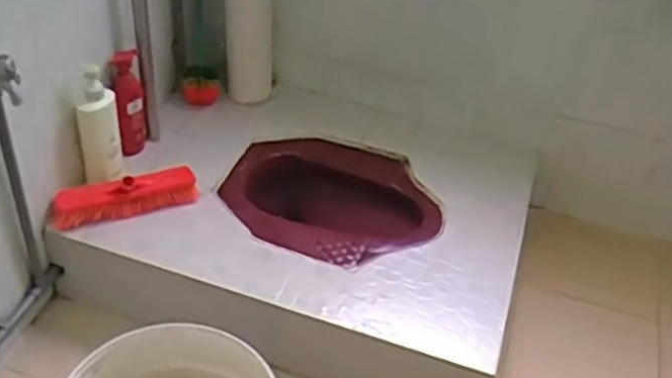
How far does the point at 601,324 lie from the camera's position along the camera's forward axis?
1610mm

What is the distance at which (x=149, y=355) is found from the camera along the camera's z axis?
1090mm

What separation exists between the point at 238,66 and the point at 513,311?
2.842ft

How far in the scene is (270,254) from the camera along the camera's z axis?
4.734 feet

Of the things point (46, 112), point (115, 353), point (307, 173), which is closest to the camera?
point (115, 353)

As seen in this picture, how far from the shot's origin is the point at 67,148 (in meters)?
1.391

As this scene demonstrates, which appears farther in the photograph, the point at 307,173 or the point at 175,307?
the point at 307,173

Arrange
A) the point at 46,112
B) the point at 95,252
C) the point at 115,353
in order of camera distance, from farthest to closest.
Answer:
the point at 95,252, the point at 46,112, the point at 115,353

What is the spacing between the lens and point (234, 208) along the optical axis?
1.543 metres

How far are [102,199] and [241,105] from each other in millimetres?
479

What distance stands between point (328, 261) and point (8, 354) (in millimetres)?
644

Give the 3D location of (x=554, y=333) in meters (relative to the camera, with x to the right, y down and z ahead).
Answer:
(0.446, 0.295, 1.506)

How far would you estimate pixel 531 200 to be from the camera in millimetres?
1955

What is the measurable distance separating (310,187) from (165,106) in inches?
14.83

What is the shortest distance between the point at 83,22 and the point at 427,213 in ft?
2.677

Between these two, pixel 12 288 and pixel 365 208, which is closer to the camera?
pixel 12 288

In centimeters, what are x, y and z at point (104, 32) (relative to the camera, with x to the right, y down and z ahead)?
(-45.1, -30.5, 142.0)

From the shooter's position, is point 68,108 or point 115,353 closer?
point 115,353

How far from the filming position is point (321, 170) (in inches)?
63.11

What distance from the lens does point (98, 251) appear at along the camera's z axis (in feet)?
4.579

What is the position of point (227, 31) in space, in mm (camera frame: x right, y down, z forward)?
(-256, -371, 1723)

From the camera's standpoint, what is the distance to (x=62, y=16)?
1.350 m

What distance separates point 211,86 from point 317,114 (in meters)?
0.264
